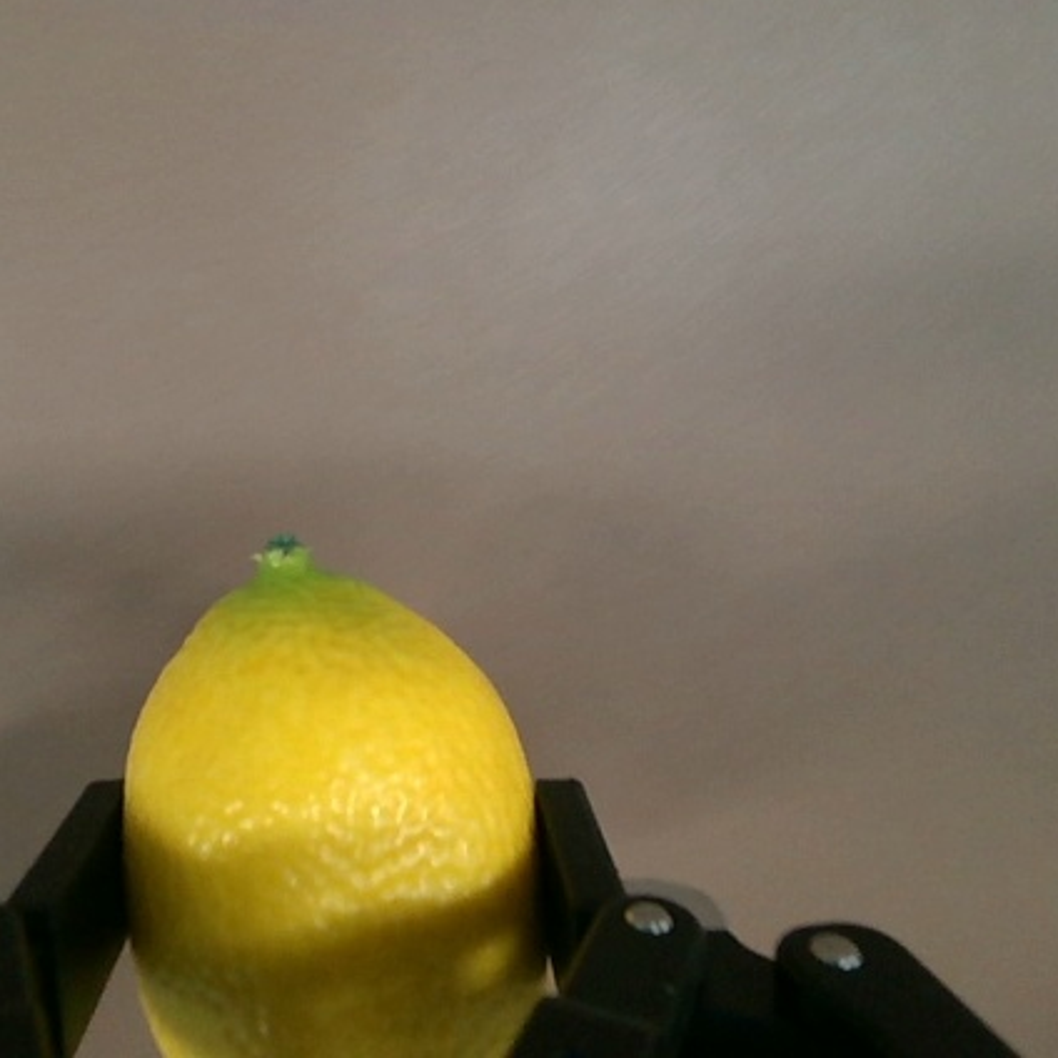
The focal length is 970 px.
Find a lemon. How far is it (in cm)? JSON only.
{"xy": [330, 802], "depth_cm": 11.7}
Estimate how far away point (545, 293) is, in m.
0.23
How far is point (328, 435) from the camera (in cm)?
22.7
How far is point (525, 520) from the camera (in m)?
0.23
